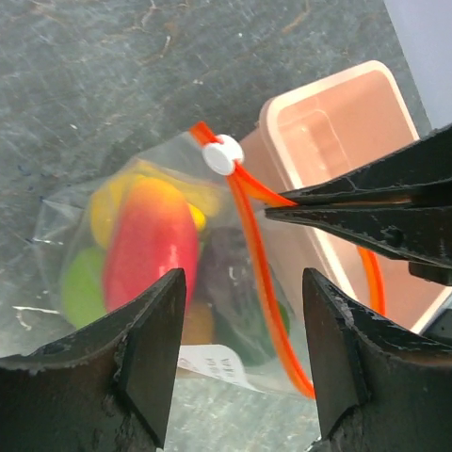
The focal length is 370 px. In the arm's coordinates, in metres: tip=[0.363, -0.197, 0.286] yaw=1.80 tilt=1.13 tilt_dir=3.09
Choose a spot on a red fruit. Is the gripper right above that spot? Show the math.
Red fruit: at (154, 239)
Spot straight below the gripper: (112, 285)
Offset right in the image ~ -0.008 m (measured parallel to the ground, though from here the point appears right of the landing spot)
Offset up in the image ~ 0.026 m
Image right, in the arm's axes = (cos(yaw), sin(yaw)) = (cos(1.80), sin(1.80)) = (-0.227, 0.974)
Image up, in the arm's axes = (-sin(yaw), cos(yaw)) = (-0.974, -0.227)
Move = offset right * image right + offset up * image up = -0.008 * (-0.227, 0.974) + 0.026 * (-0.974, -0.227) = (-0.024, -0.014) m
Target = tip + move = (0.363, -0.197) + (-0.024, -0.014) = (0.339, -0.211) m
Distance to move = sqrt((-0.024)**2 + (-0.014)**2) = 0.028 m
Lined up (within 0.02 m)? 0.028 >= 0.02, so no
